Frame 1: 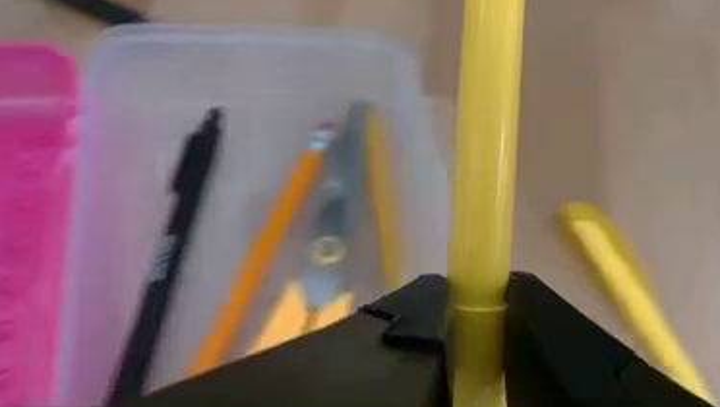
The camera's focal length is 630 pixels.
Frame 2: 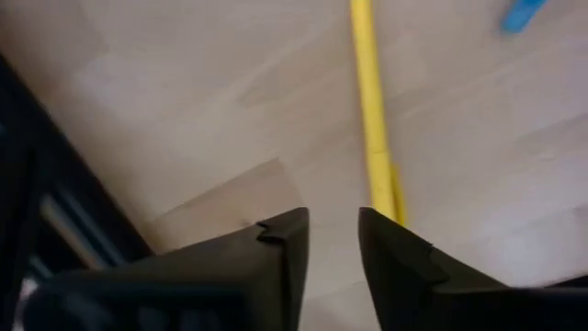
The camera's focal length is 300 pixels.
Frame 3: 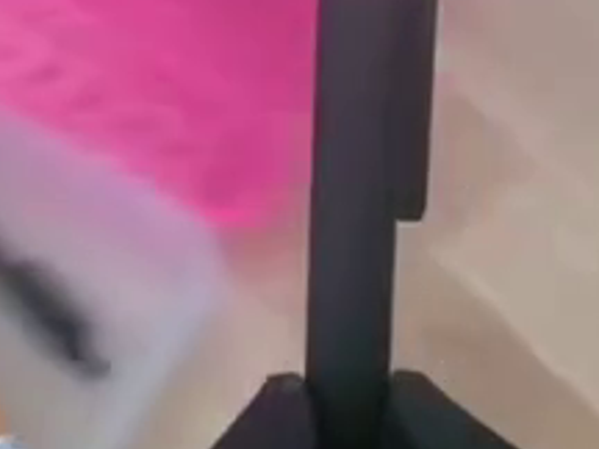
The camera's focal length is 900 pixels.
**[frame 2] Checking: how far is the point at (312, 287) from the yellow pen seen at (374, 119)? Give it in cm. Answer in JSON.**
{"answer_cm": 11}

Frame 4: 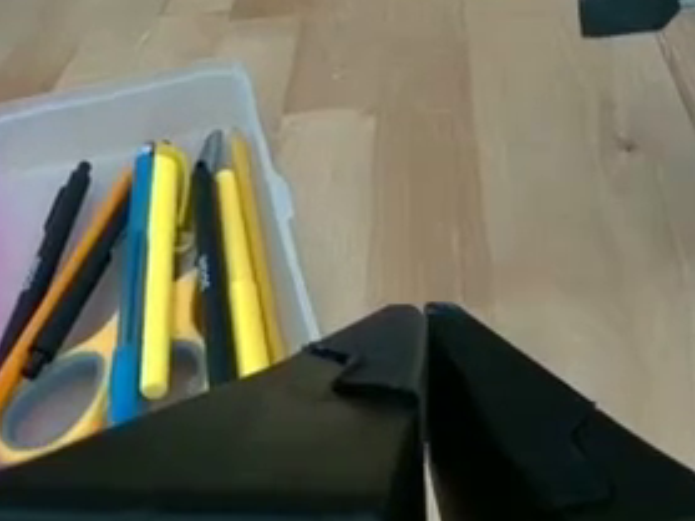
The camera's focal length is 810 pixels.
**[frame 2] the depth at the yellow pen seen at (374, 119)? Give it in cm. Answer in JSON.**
{"answer_cm": 14}

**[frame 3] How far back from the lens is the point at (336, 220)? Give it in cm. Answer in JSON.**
{"answer_cm": 10}

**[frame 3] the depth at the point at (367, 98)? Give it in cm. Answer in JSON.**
{"answer_cm": 10}

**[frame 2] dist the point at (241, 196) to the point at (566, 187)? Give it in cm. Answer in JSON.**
{"answer_cm": 17}

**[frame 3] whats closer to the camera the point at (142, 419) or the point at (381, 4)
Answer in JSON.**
{"answer": "point at (381, 4)"}

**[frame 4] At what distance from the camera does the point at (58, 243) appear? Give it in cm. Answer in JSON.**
{"answer_cm": 34}

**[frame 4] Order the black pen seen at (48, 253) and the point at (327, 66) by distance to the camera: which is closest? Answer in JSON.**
{"answer": "black pen seen at (48, 253)"}

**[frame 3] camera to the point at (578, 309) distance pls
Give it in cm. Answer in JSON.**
{"answer_cm": 28}

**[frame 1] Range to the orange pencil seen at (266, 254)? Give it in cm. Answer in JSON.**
{"answer_cm": 24}

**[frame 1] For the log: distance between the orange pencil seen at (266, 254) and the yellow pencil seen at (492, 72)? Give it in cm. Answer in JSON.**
{"answer_cm": 17}

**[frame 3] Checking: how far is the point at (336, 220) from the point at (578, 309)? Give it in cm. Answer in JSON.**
{"answer_cm": 20}

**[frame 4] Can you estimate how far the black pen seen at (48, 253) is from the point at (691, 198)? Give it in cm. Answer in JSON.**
{"answer_cm": 26}

